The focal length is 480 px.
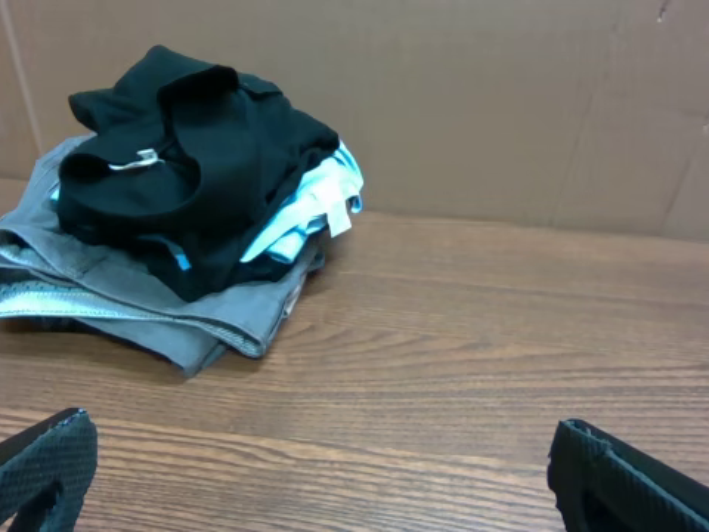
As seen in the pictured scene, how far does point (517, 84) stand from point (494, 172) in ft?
0.339

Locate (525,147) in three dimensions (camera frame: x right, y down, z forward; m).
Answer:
(0.203, -0.142, 0.585)

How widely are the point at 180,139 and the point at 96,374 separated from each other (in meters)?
0.177

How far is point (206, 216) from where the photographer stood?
0.314 m

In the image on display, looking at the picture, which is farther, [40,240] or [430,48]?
[430,48]

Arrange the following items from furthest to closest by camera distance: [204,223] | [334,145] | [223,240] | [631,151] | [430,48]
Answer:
1. [631,151]
2. [430,48]
3. [334,145]
4. [223,240]
5. [204,223]

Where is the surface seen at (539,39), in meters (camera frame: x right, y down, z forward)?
(0.198, -0.243, 0.524)

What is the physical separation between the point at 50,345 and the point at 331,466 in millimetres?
236

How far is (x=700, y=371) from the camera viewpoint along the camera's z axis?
40.0 cm

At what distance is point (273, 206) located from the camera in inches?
14.28

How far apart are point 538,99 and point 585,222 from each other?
0.178 metres

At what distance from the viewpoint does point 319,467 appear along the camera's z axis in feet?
0.936

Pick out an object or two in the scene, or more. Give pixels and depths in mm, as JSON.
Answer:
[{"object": "cardboard wall", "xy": [517, 104], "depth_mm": 559}, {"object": "black shirt", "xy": [195, 154], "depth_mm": 314}]

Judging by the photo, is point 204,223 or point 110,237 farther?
point 110,237

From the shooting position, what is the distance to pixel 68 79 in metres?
0.551

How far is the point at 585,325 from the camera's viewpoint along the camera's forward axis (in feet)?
1.448

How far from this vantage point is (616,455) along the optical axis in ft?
0.256

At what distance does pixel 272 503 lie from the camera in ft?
0.861
